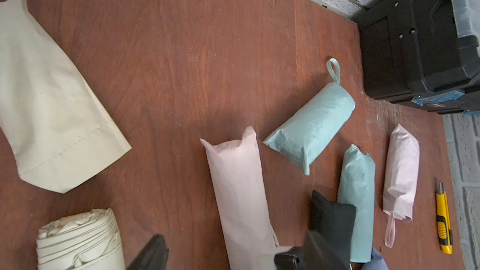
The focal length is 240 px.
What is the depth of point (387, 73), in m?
0.47
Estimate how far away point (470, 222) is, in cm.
64.5
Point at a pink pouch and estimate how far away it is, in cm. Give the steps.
Location: (402, 166)
Opposite edges: (385, 185), (415, 188)
Apparent span = sqrt((415 - 385)^2 + (188 - 185)^2) = 30 px
True span: about 5.7 cm
Depth = focal length * true span / apparent span = 240 * 5.7 / 30 = 45.6 cm
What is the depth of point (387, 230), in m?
0.46
